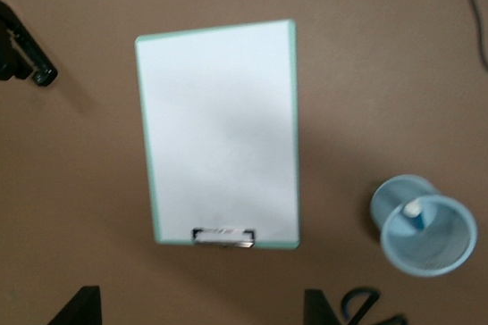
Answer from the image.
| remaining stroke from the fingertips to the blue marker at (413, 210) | 0.177 metres |
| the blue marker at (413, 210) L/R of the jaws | right |
